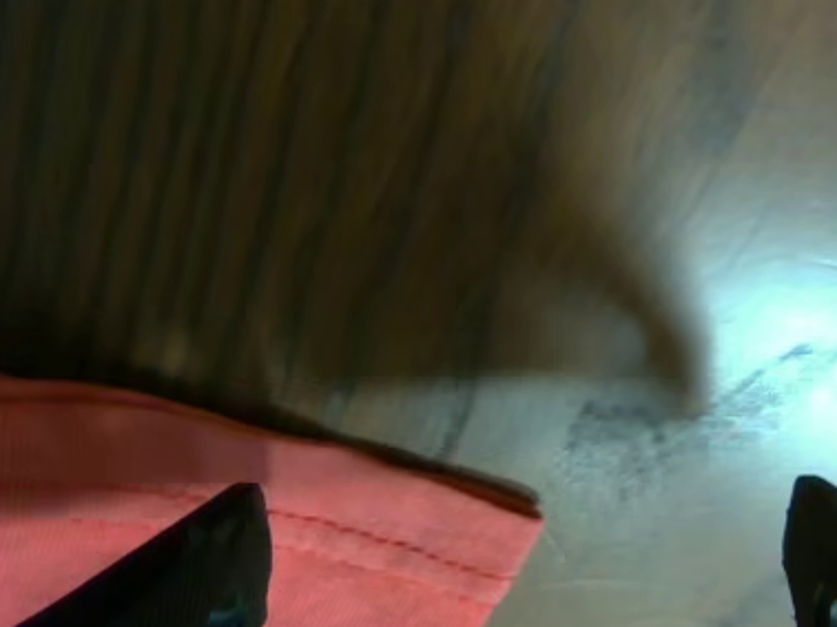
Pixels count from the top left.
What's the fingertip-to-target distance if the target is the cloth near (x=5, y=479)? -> 0.077 meters.
